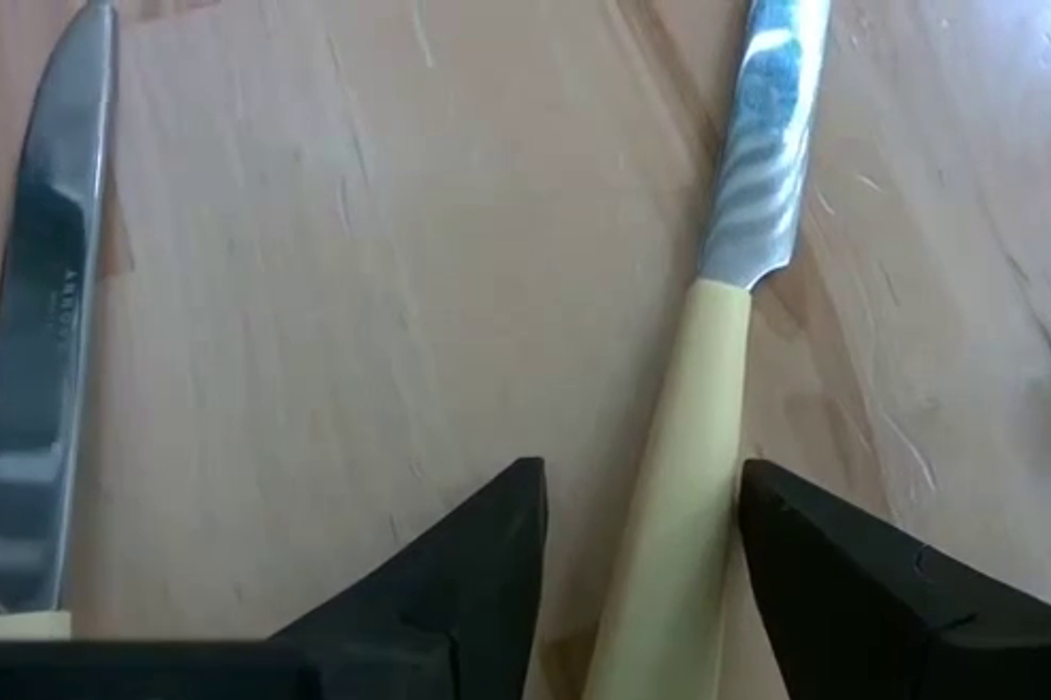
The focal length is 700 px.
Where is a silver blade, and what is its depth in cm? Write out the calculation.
Position in the image: (762, 162)
Endpoints: (727, 133), (807, 148)
Size in pixels = sqrt((807 - 727)^2 + (148 - 133)^2) = 81 px
Actual size ≈ 1.3 cm
Distance from the camera = focal length * actual size / size in pixels = 700 * 1.3 / 81 = 11.2 cm
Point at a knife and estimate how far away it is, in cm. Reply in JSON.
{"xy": [26, 432], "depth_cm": 9.4}
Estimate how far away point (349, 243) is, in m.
0.107
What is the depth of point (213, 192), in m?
0.107
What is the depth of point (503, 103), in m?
0.114
